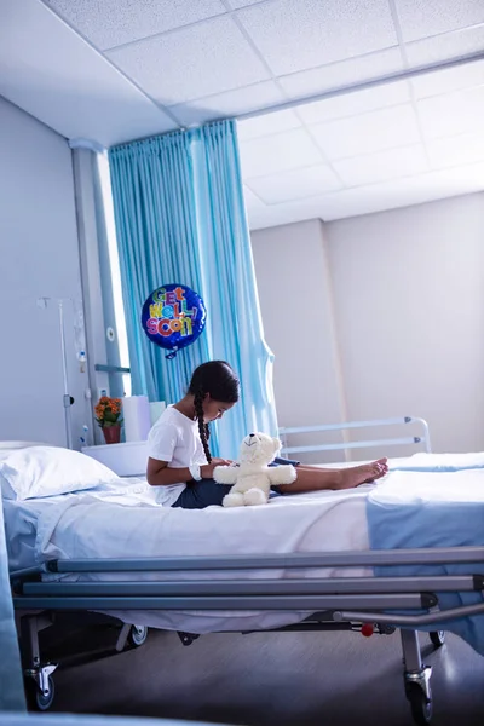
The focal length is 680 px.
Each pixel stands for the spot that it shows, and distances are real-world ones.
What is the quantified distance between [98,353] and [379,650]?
2.36 m

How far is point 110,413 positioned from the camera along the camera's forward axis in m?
3.68

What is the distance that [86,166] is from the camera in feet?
13.7

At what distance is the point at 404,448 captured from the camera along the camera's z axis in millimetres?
5680

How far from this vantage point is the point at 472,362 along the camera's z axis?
5605 millimetres

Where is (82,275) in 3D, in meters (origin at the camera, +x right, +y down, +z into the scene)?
(-0.94, -0.52, 4.02)

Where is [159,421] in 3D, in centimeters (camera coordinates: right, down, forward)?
(-31, 22, 251)

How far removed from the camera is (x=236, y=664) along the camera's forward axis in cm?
236

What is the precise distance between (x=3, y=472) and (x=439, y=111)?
10.6 feet

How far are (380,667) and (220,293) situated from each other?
2302 mm

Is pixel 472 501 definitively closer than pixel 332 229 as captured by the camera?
Yes

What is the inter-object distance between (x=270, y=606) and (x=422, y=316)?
432 centimetres

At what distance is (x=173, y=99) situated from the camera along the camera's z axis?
3693 millimetres

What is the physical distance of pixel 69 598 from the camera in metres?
2.06

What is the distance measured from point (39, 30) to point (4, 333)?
1375 millimetres

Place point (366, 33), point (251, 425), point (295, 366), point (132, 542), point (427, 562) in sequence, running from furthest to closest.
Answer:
point (295, 366), point (251, 425), point (366, 33), point (132, 542), point (427, 562)

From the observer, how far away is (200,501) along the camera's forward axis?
94.7 inches

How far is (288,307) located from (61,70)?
10.2 ft

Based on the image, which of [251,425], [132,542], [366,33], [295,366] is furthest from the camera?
[295,366]

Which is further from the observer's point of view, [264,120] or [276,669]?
[264,120]

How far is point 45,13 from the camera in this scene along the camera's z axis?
287 cm

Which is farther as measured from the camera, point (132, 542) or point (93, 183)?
point (93, 183)

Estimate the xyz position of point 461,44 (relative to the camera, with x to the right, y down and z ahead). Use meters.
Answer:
(1.09, -1.58, 3.38)
